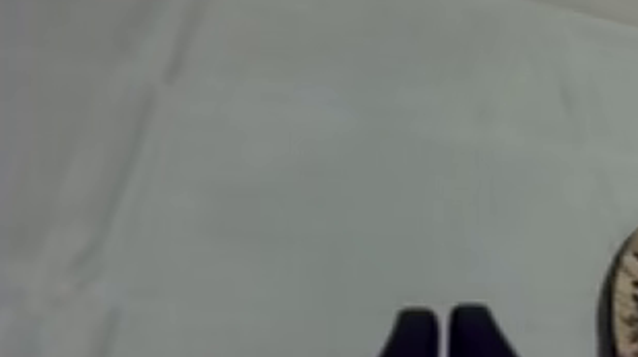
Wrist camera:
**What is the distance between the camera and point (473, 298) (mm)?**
389 millimeters

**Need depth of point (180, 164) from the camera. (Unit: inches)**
16.9 inches

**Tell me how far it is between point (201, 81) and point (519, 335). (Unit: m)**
0.247 meters

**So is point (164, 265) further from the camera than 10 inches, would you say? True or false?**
true

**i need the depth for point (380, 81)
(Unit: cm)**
53.1 centimeters

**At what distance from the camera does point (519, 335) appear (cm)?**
37.7 centimeters

